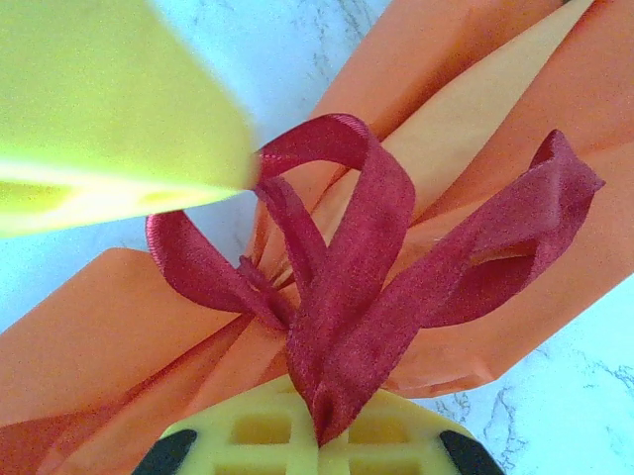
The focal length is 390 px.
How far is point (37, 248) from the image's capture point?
0.491 ft

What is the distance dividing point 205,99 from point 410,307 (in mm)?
47

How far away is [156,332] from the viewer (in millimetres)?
106

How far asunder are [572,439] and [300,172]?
0.201 meters

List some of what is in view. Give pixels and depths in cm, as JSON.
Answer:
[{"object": "paper", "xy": [476, 90], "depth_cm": 13.4}, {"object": "ribbon", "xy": [357, 247], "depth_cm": 7.3}]

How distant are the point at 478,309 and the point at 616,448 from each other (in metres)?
0.193

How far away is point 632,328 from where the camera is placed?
225mm

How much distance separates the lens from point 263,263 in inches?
4.79

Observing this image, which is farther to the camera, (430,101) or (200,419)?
(430,101)

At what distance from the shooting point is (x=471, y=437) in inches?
2.47

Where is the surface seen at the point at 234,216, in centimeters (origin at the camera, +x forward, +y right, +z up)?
(17.1, -3.6, 1.1)

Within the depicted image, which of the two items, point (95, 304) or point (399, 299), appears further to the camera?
point (95, 304)

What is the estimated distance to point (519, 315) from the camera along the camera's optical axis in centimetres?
12.2

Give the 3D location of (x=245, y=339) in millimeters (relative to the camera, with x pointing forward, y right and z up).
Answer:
(108, -20, -28)

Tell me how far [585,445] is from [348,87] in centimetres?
21.9

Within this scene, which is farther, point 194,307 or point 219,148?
point 194,307

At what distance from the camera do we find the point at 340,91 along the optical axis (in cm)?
15.2

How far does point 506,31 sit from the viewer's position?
0.159 meters
